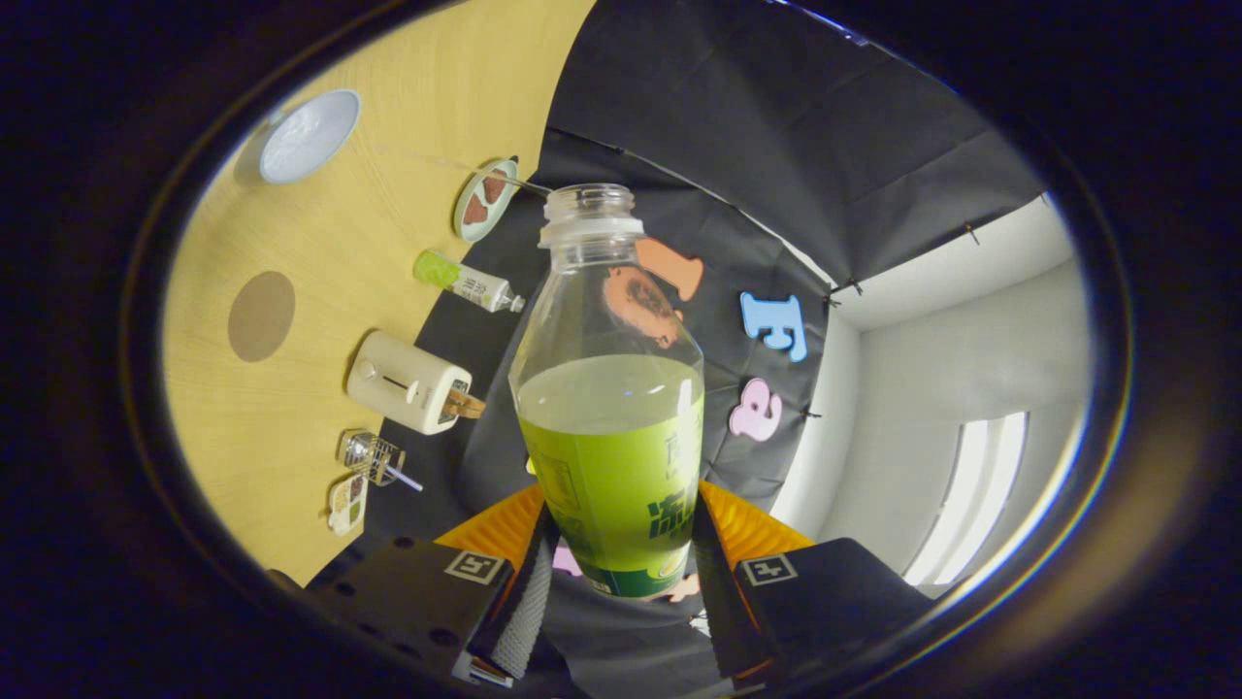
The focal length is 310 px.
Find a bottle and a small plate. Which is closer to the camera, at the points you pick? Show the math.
Bottle: at (605, 375), depth ≈ 8.2 cm
Small plate: at (476, 229), depth ≈ 60.1 cm
Depths: 8.2 < 60.1
Closer to the camera: bottle
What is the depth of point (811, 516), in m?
1.466
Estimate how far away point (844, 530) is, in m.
1.336
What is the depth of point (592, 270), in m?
0.091
